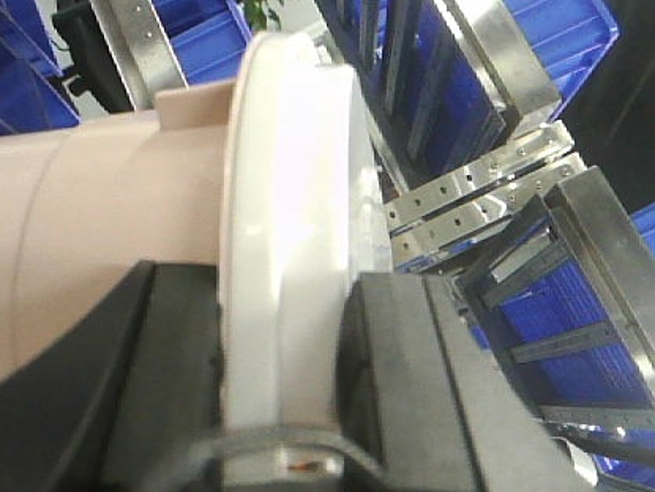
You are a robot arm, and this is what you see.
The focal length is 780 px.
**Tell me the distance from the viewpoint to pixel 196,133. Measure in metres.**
0.149 m

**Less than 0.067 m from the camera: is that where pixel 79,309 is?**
no

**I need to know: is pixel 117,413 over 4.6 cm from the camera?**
yes

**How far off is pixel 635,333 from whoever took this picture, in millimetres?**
1171 mm

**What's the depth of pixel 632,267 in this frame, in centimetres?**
115.6 cm

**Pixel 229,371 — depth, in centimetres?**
9.8 cm

